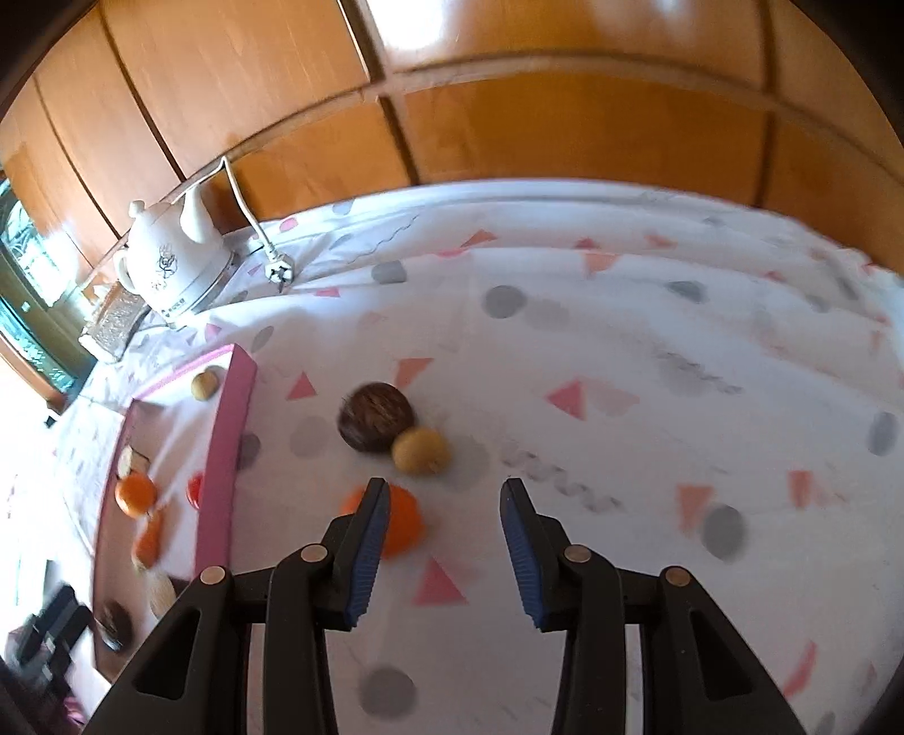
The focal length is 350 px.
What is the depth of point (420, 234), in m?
0.307
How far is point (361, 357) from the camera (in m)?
0.245
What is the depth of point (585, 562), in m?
0.072
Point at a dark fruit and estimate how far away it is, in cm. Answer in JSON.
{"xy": [374, 414], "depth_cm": 19.0}
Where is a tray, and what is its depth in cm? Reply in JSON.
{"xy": [186, 435], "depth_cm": 24.6}
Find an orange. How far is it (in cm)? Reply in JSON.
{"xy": [406, 524], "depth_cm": 14.8}
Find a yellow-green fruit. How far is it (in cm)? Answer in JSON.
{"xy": [422, 450], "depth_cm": 17.3}
